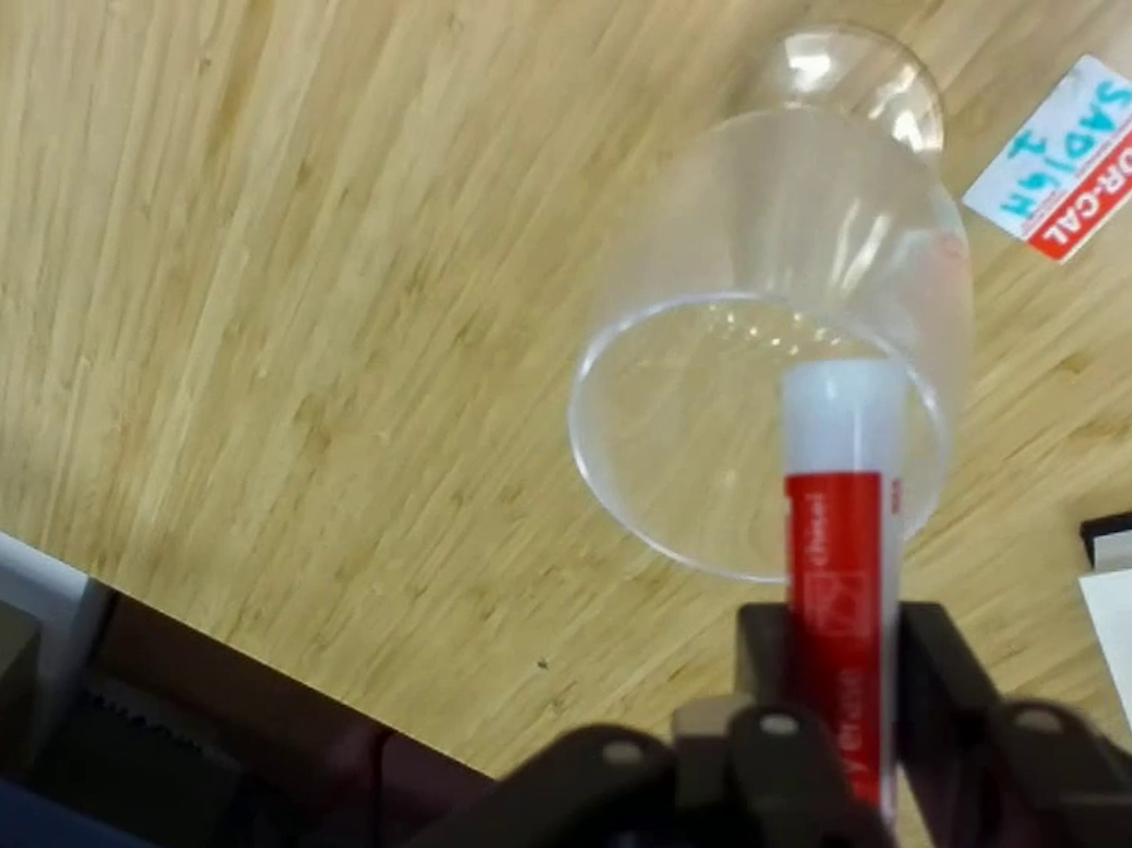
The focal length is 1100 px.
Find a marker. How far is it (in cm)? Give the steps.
Position in the image: (841, 393)
Edges: (789, 590), (896, 590)
Size in pixels = 896 - 789 = 107 px
Physical size: about 1.5 cm
Distance = focal length * physical size / size in pixels = 1100 * 1.5 / 107 = 15.4 cm
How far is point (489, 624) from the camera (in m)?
0.53
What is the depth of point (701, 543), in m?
0.26
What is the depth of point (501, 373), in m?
0.41
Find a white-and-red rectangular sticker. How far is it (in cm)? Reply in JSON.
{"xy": [1095, 140], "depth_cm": 30.7}
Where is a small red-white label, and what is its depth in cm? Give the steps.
Position in the image: (835, 498)
Edges: (795, 640), (882, 639)
Size in pixels = sqrt((882 - 795)^2 + (640 - 639)^2) = 87 px
Physical size: about 1.2 cm
Distance = focal length * physical size / size in pixels = 1100 * 1.2 / 87 = 15.2 cm
